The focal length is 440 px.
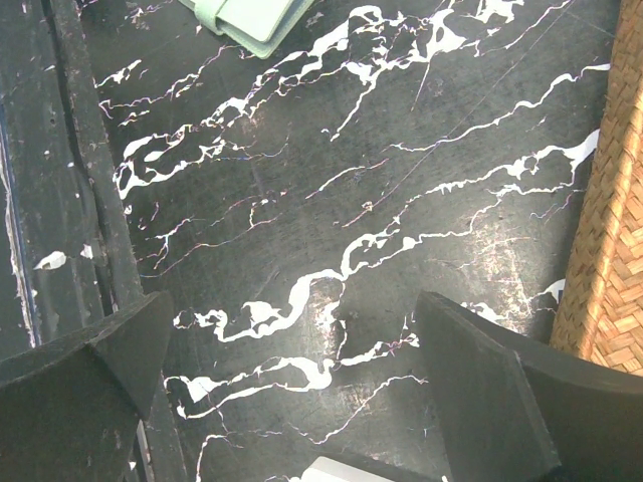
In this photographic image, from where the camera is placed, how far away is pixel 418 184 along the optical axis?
0.825 ft

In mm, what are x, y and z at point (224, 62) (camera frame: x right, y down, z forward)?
(-68, -125, 303)

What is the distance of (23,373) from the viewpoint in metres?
0.076

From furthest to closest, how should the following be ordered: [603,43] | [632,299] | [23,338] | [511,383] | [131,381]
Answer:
1. [23,338]
2. [603,43]
3. [632,299]
4. [131,381]
5. [511,383]

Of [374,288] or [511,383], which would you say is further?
[374,288]

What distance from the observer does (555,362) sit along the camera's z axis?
0.278 ft

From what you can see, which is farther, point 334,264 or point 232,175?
point 232,175

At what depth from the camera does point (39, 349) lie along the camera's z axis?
0.292ft

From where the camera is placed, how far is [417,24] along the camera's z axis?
268mm

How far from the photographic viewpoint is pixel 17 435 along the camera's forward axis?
6.5 centimetres

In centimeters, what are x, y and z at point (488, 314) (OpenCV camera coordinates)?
(8.7, 3.8, 23.0)

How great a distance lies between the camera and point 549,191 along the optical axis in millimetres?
232

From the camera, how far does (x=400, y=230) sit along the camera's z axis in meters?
0.250

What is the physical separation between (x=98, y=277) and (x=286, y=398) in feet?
0.546

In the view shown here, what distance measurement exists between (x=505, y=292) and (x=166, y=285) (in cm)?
20.7

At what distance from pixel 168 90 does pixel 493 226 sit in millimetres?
240

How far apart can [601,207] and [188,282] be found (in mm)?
228
